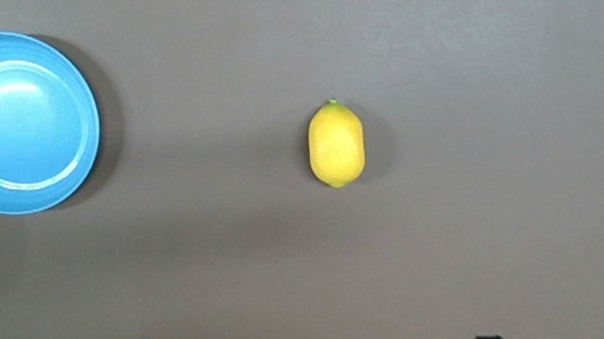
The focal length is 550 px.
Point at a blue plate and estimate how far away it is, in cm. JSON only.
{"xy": [4, 123], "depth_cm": 59.7}
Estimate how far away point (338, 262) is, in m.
0.630
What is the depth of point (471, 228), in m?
0.624
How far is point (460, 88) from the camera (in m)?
0.600
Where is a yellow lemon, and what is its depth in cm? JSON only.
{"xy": [334, 144], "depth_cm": 55.5}
